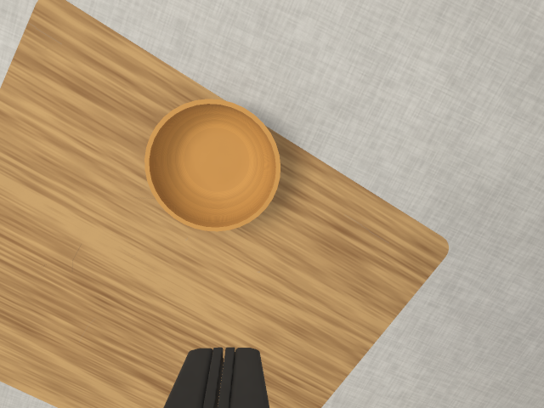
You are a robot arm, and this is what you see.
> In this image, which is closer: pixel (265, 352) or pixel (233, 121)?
pixel (233, 121)
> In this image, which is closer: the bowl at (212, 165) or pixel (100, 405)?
the bowl at (212, 165)
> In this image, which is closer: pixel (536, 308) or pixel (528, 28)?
pixel (528, 28)
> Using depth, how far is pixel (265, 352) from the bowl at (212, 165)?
164 millimetres
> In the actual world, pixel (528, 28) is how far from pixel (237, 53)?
191 millimetres
